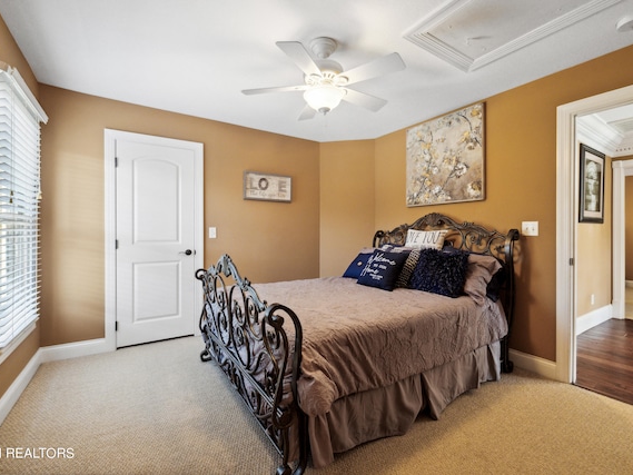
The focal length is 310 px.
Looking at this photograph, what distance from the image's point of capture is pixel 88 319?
319cm

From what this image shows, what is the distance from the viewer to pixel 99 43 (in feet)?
7.69

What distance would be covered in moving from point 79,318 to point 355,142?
3811 millimetres

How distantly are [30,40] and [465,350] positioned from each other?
12.6ft

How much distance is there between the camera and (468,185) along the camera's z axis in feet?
10.2

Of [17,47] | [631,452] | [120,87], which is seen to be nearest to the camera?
[631,452]

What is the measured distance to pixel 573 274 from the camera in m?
2.40

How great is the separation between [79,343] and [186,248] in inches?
51.7

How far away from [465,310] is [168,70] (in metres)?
3.07

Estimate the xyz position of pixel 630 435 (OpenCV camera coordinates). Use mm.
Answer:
(1871, 1180, 1777)

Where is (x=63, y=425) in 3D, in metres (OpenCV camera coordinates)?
(-1.57, 1.17, 2.02)

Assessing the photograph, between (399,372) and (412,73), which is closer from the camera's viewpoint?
(399,372)

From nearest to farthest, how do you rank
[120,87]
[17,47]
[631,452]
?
1. [631,452]
2. [17,47]
3. [120,87]

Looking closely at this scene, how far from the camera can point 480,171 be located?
2.99 meters

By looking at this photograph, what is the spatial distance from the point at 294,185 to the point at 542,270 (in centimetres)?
303

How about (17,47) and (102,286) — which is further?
(102,286)

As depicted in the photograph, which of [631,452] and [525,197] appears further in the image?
[525,197]

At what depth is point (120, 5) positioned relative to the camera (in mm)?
1938

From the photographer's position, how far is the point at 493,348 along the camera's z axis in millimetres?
2468

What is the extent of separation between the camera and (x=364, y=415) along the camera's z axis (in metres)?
1.74

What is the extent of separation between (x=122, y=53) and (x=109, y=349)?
2.73 meters

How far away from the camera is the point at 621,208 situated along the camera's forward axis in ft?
13.2

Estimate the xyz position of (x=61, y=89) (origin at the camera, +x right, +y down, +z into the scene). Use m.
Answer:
(-2.40, -1.40, 3.07)
